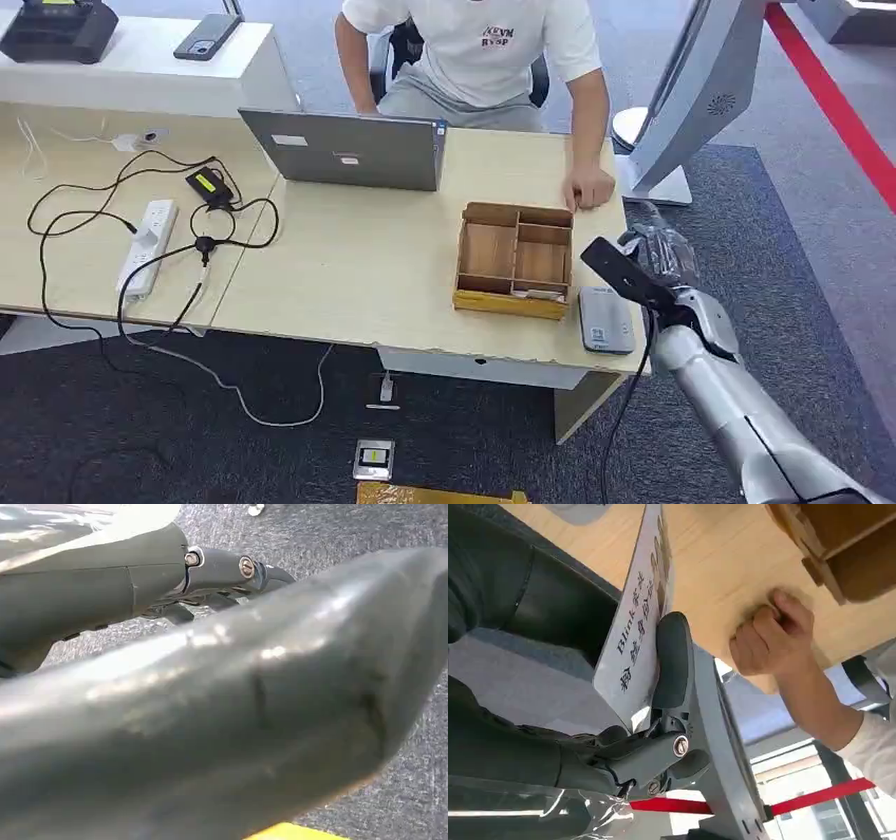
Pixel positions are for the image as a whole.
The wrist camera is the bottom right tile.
From the camera, how far is pixel x=774, y=601?
[a] 148.8 cm
[b] 75.4 cm
[c] 19.3 cm
[d] 38.2 cm
[d] 38.2 cm
From the camera, how far is pixel x=782, y=632?
[a] 18.4 cm
[b] 53.5 cm
[c] 26.3 cm
[d] 37.5 cm
[d] 37.5 cm
From the camera, how far is pixel x=806, y=647?
[a] 18.3 cm
[b] 38.6 cm
[c] 81.8 cm
[d] 8.6 cm
[b] 38.6 cm
From the camera, how far is pixel x=893, y=666?
[a] 21.8 cm
[b] 157.4 cm
[c] 81.4 cm
[d] 42.1 cm
[c] 81.4 cm
From the camera, how far is pixel x=867, y=525?
[a] 24.9 cm
[b] 40.7 cm
[c] 15.2 cm
[d] 9.3 cm
[c] 15.2 cm
From the camera, how far is pixel x=804, y=681?
[a] 43.1 cm
[b] 20.1 cm
[c] 92.6 cm
[d] 9.3 cm
[a] 43.1 cm
In this picture, how far from the camera is pixel x=885, y=584?
[a] 16.4 cm
[b] 43.3 cm
[c] 70.2 cm
[d] 26.7 cm
[a] 16.4 cm
